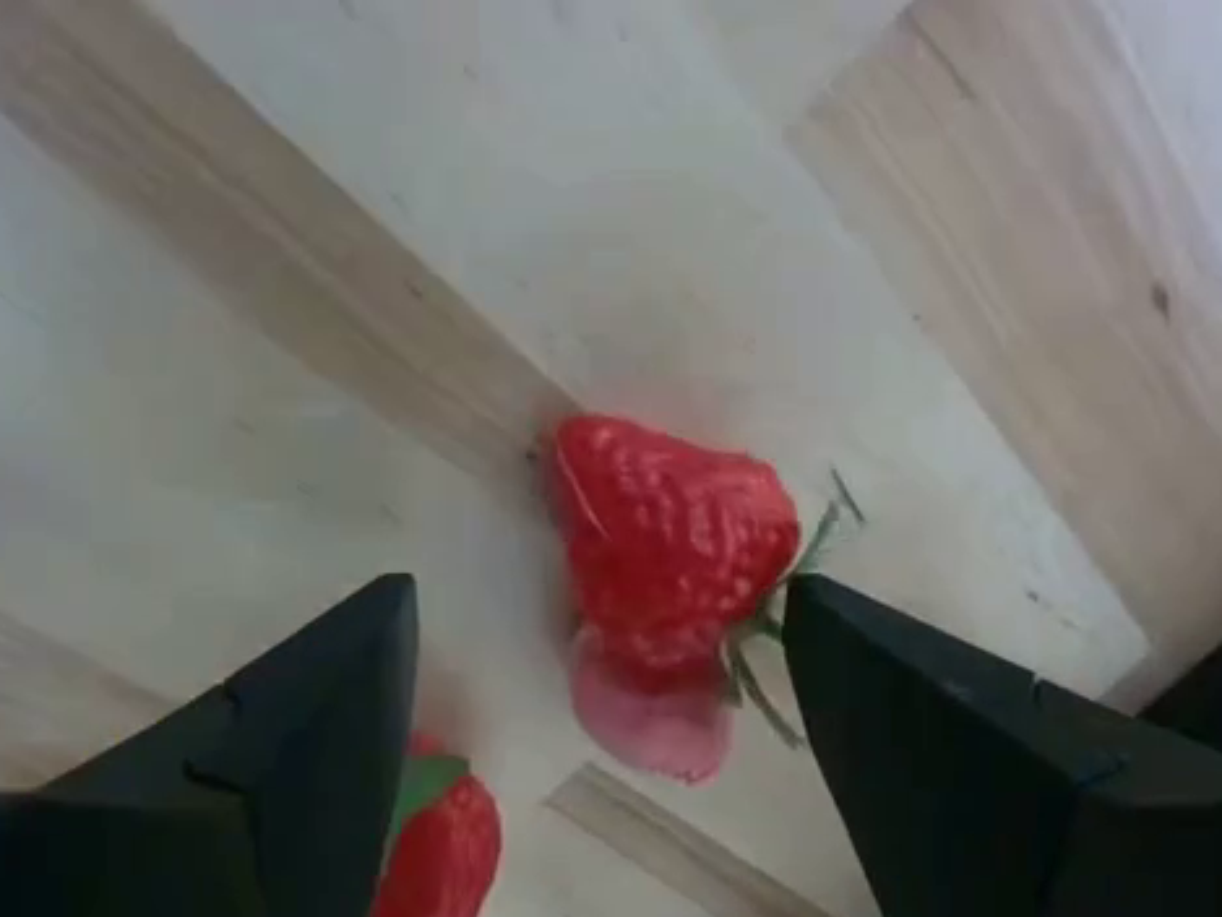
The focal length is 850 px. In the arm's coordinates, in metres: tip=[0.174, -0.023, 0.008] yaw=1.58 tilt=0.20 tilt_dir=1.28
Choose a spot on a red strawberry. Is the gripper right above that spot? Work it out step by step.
Red strawberry: pixel (673, 535)
Going straight down, the gripper lands at: (627, 612)
Error right in the image ≈ 0.005 m
Error up in the image ≈ 0.011 m
Image right, in the arm's axes = (cos(yaw), sin(yaw)) = (cos(1.58), sin(1.58)) = (-0.009, 1.000)
Image up, in the arm's axes = (-sin(yaw), cos(yaw)) = (-1.000, -0.009)
Move = error right × image right + error up × image up = 0.005 × (-0.009, 1.000) + 0.011 × (-1.000, -0.009) = (-0.011, 0.005) m
New position = tip + move = (0.174, -0.023) + (-0.011, 0.005) = (0.163, -0.018) m
Distance to move = √((-0.011)² + 0.005²) = 0.012 m
Lined up (within 0.02 m)? 0.012 < 0.02, so yes
